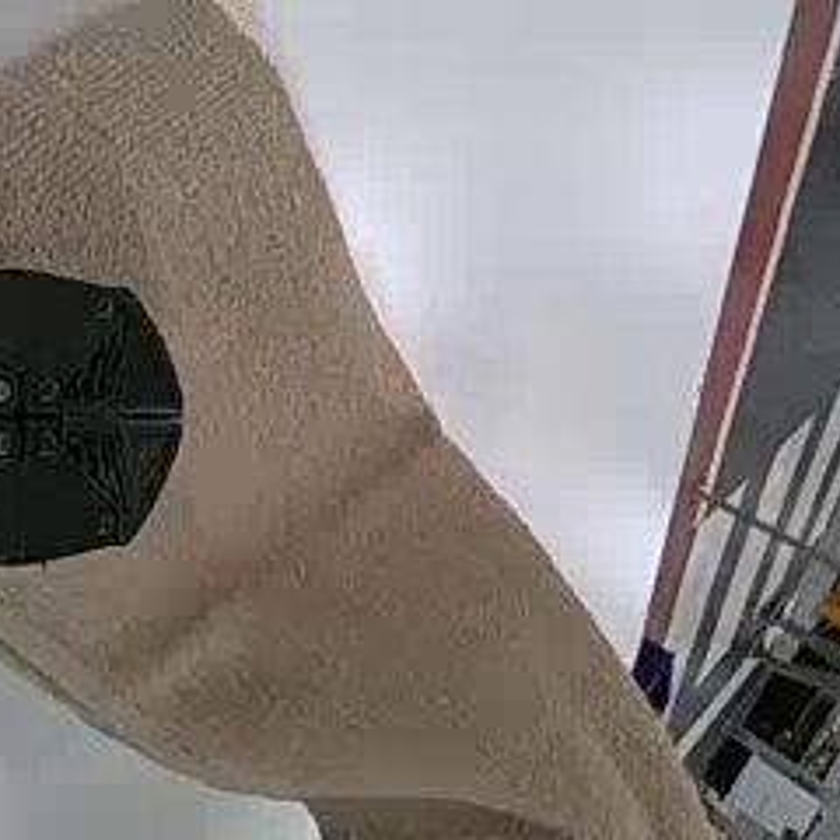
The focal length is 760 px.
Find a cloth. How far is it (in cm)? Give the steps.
Pixel: (334, 642)
Edge pixels: (13, 657), (429, 411)
Span in pixels = sqrt((429 - 13)**2 + (657 - 411)**2) = 483 px
Actual span ~ 18.1 cm
Depth = focal length * actual span / span in pixels = 760 * 18.1 / 483 = 28.5 cm
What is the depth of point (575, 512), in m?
0.55
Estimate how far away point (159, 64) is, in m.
0.21
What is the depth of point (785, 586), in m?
6.39
